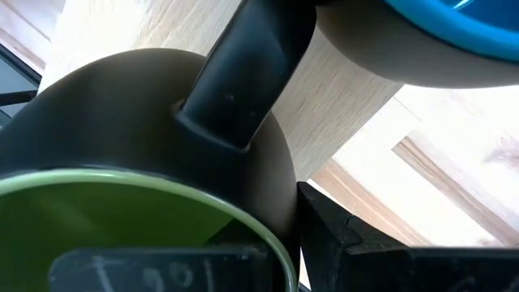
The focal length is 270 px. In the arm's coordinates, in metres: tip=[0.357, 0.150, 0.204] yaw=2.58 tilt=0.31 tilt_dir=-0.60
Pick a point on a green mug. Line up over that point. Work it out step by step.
Green mug: at (122, 162)
Where the gripper would land: (310, 144)
Offset right in the picture ≈ -0.024 m
Offset up in the picture ≈ 0.032 m, after correcting for the viewing angle (in raw pixels, the point is below the landing spot)
Picture right, in the arm's axes = (cos(yaw), sin(yaw)) = (cos(2.58), sin(2.58)) = (-0.846, 0.533)
Picture up, in the arm's axes = (-sin(yaw), cos(yaw)) = (-0.533, -0.846)
Move = offset right × picture right + offset up × picture up = -0.024 × (-0.846, 0.533) + 0.032 × (-0.533, -0.846) = (0.003, -0.040) m
Goal = tip + move = (0.357, 0.150) + (0.003, -0.040) = (0.360, 0.110) m
Distance to move = √(0.003² + (-0.040)²) = 0.040 m
Lined up to begin with (within 0.02 m)? 0.040 ≥ 0.02, so no
